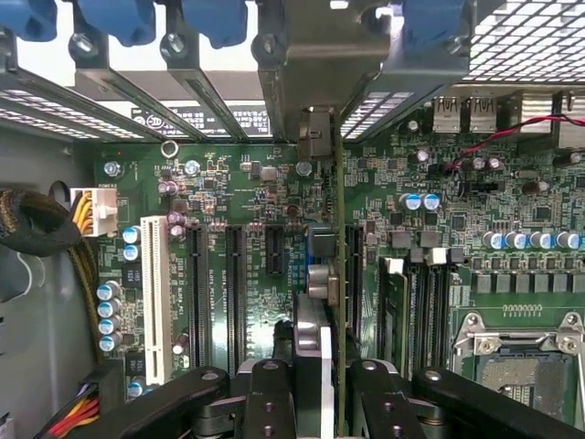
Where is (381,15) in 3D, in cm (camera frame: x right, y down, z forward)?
(1.8, -4.3, 7.3)

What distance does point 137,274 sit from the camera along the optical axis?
0.612 feet

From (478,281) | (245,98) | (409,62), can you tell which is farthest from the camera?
(478,281)

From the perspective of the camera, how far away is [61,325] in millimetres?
172

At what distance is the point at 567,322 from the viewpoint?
0.645 feet

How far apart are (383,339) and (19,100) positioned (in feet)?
0.609

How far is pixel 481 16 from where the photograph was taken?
87 millimetres

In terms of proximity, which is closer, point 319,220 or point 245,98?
point 245,98

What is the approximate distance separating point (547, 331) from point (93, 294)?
9.67 inches

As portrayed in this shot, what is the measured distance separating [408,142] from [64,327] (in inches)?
7.72

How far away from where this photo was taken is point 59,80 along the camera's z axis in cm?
9.0

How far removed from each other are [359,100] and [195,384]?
91 mm

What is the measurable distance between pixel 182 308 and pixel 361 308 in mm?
96

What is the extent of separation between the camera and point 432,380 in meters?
0.099

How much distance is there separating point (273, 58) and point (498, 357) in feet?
0.648

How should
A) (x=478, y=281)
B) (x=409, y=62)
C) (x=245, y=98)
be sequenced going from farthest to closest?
(x=478, y=281) → (x=245, y=98) → (x=409, y=62)

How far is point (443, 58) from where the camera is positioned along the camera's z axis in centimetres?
7.9

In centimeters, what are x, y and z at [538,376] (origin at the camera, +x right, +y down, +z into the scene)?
(13.7, 8.5, 19.7)

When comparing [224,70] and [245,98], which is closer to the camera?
[224,70]

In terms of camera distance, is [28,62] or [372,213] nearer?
[28,62]

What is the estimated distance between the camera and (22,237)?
0.129 meters

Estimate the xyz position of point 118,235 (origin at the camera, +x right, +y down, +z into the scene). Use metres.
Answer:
(-0.092, 0.006, 0.190)

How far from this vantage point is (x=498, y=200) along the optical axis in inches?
7.54
